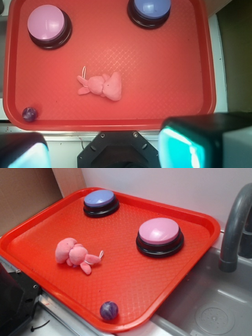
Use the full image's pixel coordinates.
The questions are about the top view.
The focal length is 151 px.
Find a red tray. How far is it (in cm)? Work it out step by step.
Location: (159, 90)
Edge pixels: (5, 55), (212, 55)
Apparent size = 212 - 5 = 207 px
True size ≈ 40.5 cm
Depth = focal length · true size / apparent size = 151 · 40.5 / 207 = 29.5 cm
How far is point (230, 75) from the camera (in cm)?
29.0
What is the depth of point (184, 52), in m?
0.300
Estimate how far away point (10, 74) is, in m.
0.280
